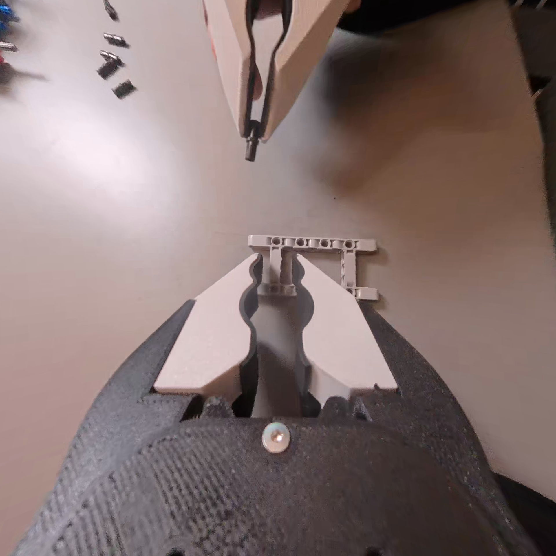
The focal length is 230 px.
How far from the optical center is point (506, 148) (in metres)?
0.176

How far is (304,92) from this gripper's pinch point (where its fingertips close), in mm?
140

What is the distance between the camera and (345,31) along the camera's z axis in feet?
0.644

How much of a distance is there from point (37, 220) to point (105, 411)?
187mm

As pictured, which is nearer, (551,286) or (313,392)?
(313,392)

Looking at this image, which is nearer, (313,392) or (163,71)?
(313,392)

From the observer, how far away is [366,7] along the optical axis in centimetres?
18.5

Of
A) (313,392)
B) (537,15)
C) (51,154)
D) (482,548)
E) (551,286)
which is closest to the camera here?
(482,548)

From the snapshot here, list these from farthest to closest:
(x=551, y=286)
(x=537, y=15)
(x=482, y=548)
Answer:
(x=537, y=15), (x=551, y=286), (x=482, y=548)

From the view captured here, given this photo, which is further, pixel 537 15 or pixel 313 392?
pixel 537 15

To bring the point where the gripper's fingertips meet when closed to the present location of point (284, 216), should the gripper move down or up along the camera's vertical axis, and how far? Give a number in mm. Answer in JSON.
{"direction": "up", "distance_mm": 30}

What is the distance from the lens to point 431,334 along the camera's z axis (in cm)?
15.2

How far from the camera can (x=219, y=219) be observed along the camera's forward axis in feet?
0.551

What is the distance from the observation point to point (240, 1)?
8.2 cm

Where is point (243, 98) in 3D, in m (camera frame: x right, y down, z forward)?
(-0.014, -0.073, 0.095)

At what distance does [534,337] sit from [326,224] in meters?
0.153

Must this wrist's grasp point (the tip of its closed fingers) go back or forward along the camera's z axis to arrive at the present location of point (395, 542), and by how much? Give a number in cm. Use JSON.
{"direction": "back", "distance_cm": 11.5}

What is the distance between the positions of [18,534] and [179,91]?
12.21 inches

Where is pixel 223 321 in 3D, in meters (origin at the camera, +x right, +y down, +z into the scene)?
(-0.020, 0.016, 0.085)

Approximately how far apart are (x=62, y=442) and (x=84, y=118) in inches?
9.06

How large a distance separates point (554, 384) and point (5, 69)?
1.519 feet

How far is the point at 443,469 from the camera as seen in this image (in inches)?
1.86

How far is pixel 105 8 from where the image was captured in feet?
0.644

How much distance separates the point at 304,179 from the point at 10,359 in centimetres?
23.2

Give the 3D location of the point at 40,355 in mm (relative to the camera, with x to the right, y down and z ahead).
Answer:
(-155, 51, 152)

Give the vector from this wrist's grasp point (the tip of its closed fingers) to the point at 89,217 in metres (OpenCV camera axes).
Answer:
(-0.136, -0.029, 0.016)

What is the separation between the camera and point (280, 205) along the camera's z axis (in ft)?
0.557
